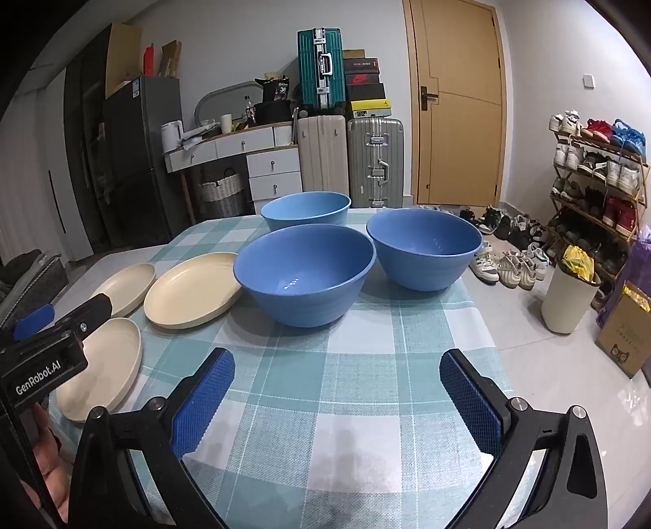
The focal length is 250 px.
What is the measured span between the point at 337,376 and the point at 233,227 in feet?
1.729

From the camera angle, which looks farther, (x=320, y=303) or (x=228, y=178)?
(x=228, y=178)

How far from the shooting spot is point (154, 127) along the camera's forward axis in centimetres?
119.3

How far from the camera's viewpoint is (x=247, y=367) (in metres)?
0.258

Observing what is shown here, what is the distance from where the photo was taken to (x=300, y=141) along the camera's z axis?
1333 mm

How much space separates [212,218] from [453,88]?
2203 mm

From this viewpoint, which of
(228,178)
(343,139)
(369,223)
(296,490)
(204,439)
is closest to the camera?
(296,490)

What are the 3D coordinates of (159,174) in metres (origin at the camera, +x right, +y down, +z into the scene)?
(-1.320, -0.800, 1.374)

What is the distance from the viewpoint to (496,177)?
1857mm

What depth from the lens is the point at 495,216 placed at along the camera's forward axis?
1.570m

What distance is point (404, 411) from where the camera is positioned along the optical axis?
8.14 inches

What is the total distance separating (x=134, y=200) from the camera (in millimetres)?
1434

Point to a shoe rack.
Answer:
(598,171)

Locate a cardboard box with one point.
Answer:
(627, 338)

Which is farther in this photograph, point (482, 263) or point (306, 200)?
point (482, 263)

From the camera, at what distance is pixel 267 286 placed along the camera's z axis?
33.0 centimetres

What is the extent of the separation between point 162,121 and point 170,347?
6.542ft

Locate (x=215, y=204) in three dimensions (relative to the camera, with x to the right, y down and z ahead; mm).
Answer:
(-857, -542, 1542)

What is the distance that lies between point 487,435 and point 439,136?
2.223 m

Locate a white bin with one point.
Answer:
(570, 293)
